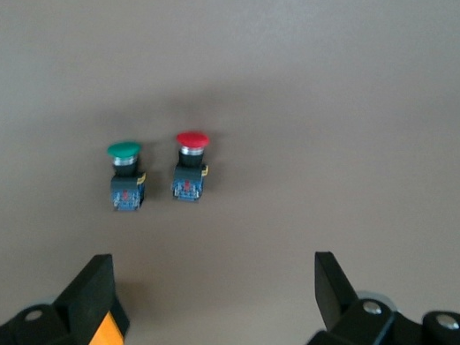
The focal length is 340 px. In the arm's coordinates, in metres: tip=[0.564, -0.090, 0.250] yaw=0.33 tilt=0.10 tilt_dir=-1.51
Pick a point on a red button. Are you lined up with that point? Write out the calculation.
Red button: pixel (191, 165)
Where the gripper would land: (231, 139)
Offset right in the picture ≈ -0.046 m
Offset up in the picture ≈ -0.027 m
Picture right, in the arm's axes = (cos(yaw), sin(yaw)) = (cos(0.33), sin(0.33)) = (0.946, 0.324)
Picture up, in the arm's axes = (-sin(yaw), cos(yaw)) = (-0.324, 0.946)
Move = offset right × picture right + offset up × picture up = -0.046 × (0.946, 0.324) + (-0.027) × (-0.324, 0.946) = (-0.035, -0.040) m
New position = tip + move = (0.564, -0.090) + (-0.035, -0.040) = (0.529, -0.130) m
Distance to move = √((-0.035)² + (-0.040)²) = 0.053 m
Lined up (within 0.02 m)? 0.053 ≥ 0.02, so no
